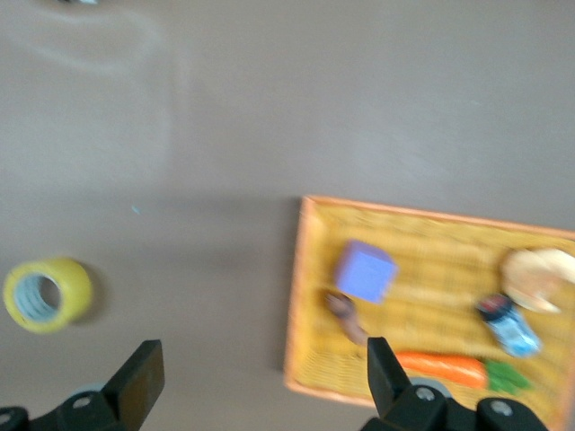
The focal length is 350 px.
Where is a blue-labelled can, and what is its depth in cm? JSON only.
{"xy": [508, 325], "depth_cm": 47.9}
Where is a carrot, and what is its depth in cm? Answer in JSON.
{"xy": [440, 366], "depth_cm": 50.7}
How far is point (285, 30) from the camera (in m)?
0.503
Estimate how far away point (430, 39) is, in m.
0.488
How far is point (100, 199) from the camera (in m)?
0.553
